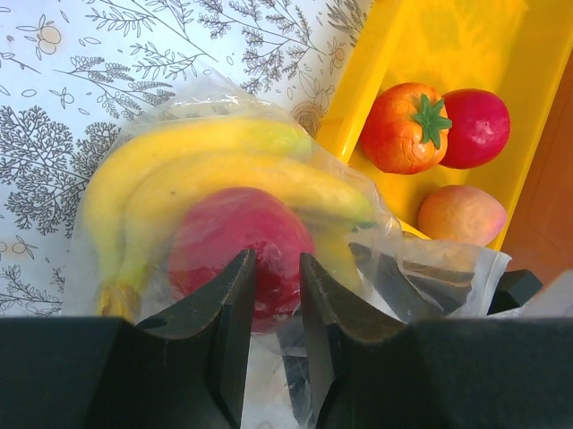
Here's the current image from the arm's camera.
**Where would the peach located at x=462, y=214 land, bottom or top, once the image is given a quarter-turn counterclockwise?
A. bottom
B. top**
B.

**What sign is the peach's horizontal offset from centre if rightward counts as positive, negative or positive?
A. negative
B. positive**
B.

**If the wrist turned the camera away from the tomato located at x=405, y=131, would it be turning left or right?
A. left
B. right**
A.

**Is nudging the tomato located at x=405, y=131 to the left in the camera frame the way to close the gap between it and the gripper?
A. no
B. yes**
B.

